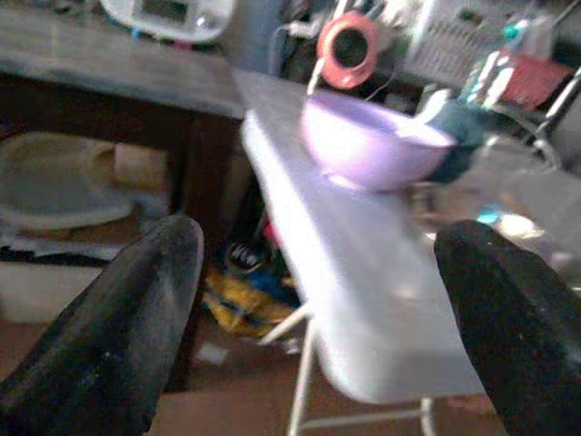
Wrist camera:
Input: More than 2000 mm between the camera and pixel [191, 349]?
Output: Nope.
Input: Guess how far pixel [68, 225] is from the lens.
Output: 804 mm.
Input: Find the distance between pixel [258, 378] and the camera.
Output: 888 mm.
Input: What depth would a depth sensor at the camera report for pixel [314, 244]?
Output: 222 mm.
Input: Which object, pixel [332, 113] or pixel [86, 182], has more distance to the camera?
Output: Pixel [86, 182].
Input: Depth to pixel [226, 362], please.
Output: 900 mm.
